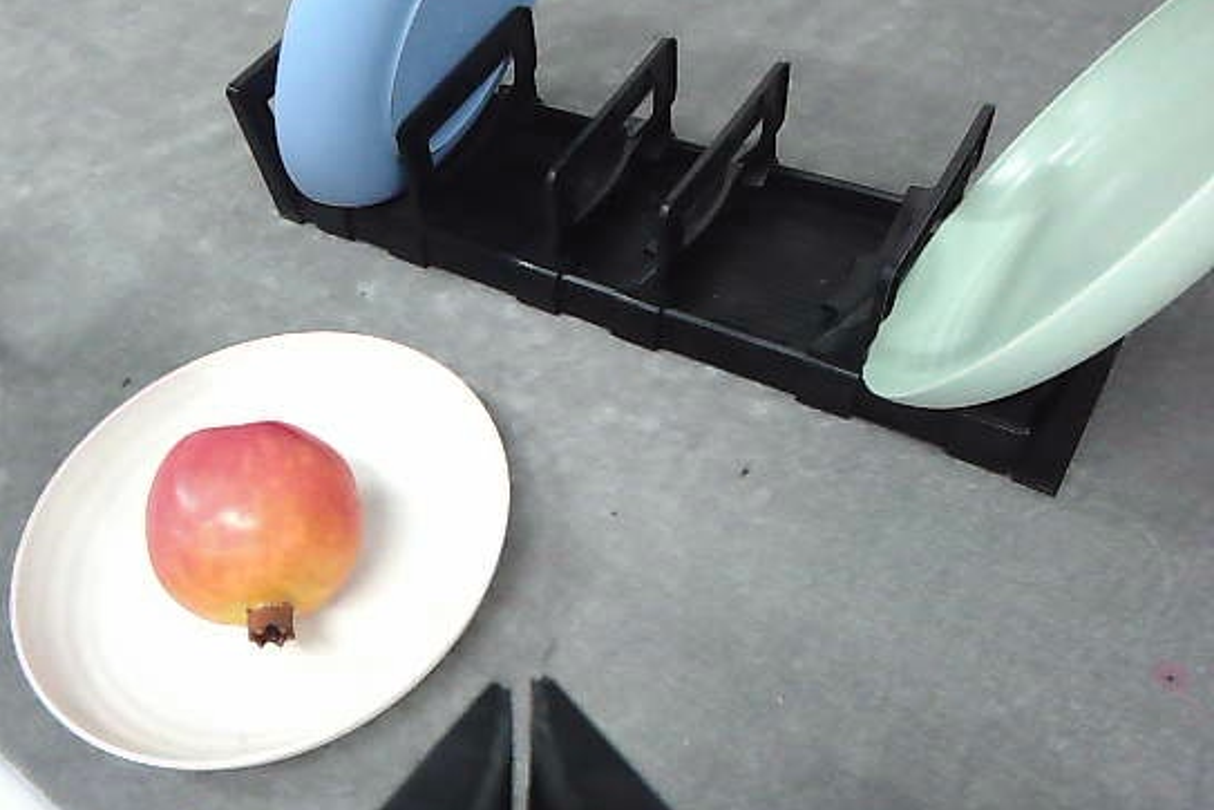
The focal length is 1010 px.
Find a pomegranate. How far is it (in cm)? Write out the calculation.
Location: (253, 509)
Edge pixels: (156, 475), (350, 572)
Size in pixels = sqrt((350 - 156)^2 + (572 - 475)^2) = 217 px
True size ≈ 7.7 cm
Distance = focal length * true size / size in pixels = 1010 * 7.7 / 217 = 35.8 cm
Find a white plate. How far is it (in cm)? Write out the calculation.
Location: (164, 688)
Edge pixels: (23, 670), (497, 433)
Size in pixels = sqrt((497 - 23)^2 + (670 - 433)^2) = 530 px
True size ≈ 19.9 cm
Distance = focal length * true size / size in pixels = 1010 * 19.9 / 530 = 37.9 cm
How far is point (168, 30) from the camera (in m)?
0.688
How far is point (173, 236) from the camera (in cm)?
55.8
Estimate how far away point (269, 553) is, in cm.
34.4
